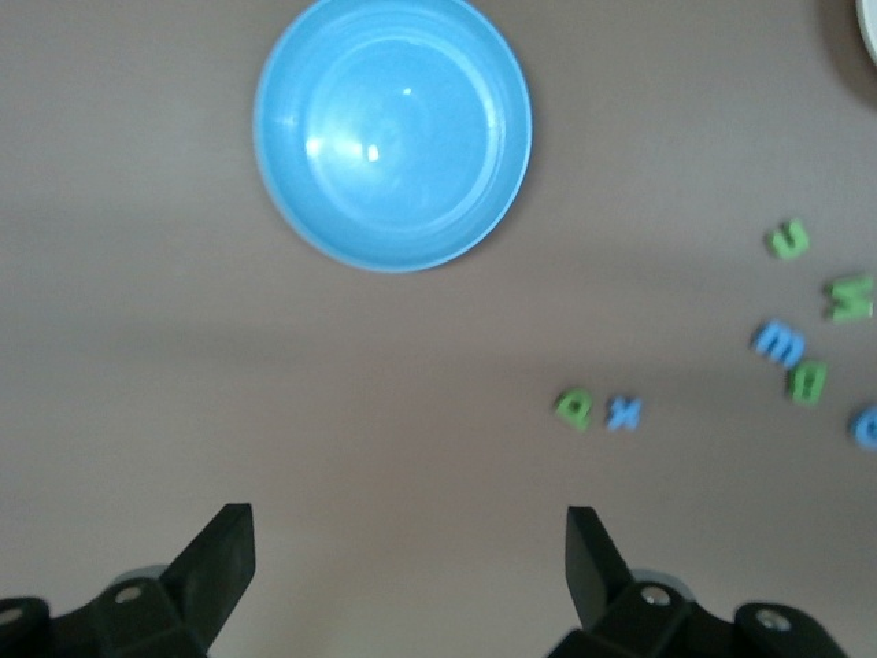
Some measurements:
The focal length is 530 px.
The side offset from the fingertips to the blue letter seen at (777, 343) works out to 28.4 centimetres right.
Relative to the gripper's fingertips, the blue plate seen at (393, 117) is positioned 2.7 centimetres left, 20.4 centimetres up and 25.1 centimetres forward.
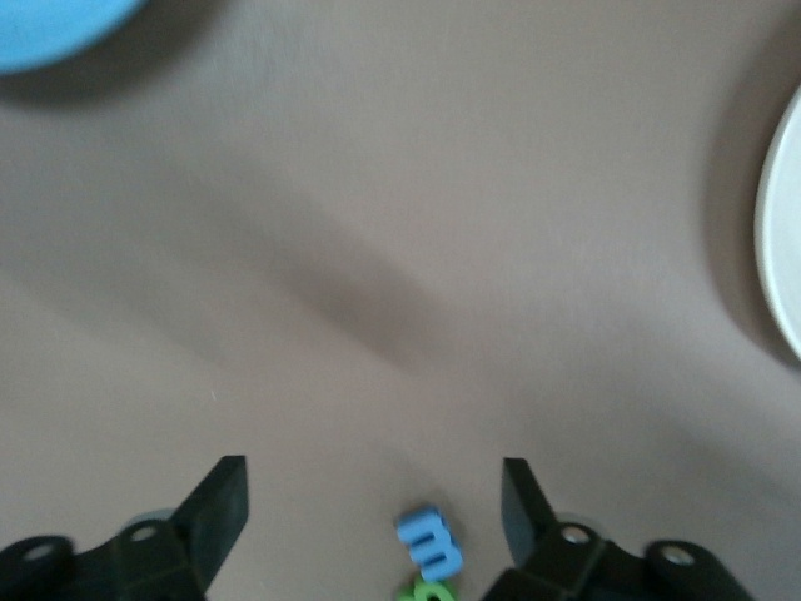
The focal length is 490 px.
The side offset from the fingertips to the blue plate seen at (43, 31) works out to 12.6 centimetres left.
